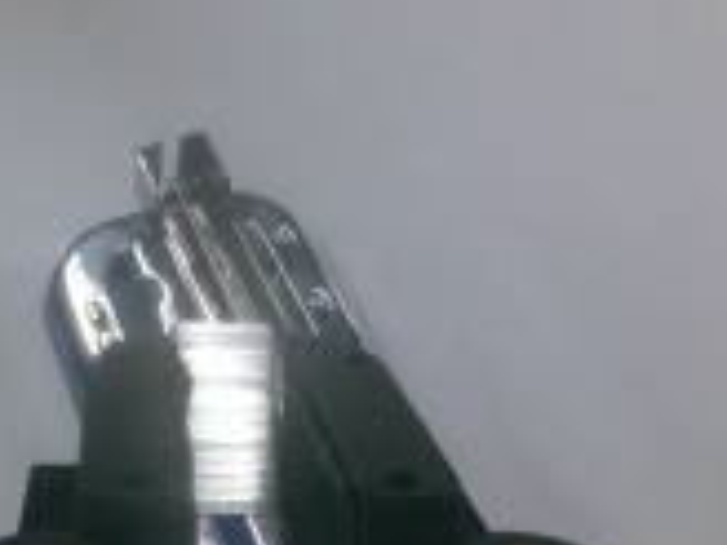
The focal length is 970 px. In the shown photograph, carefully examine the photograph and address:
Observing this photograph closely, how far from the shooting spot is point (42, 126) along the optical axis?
0.237m

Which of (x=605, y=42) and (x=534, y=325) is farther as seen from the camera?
(x=605, y=42)

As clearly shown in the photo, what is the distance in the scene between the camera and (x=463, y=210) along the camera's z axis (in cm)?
24.3

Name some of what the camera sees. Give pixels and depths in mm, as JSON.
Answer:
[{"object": "small shiny silver strip", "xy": [223, 423], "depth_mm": 95}, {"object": "stapler", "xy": [179, 281], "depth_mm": 184}]

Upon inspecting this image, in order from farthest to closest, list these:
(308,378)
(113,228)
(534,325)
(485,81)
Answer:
(485,81) → (534,325) → (113,228) → (308,378)

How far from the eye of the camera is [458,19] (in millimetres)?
287

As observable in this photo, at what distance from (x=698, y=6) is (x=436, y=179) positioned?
107 millimetres

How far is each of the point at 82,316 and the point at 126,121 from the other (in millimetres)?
71

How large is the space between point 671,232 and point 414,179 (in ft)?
0.199

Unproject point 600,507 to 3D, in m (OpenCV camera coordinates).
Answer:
(0.045, 0.046, 0.201)

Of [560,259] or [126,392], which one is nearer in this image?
[126,392]

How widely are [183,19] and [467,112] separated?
0.265 feet

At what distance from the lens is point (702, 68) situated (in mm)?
289

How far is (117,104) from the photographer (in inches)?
9.67

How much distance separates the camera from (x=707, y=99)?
0.923ft

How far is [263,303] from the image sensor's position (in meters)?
0.185

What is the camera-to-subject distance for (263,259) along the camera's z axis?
0.644ft

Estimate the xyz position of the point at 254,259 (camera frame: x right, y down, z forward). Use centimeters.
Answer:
(-2.2, -0.3, 19.0)
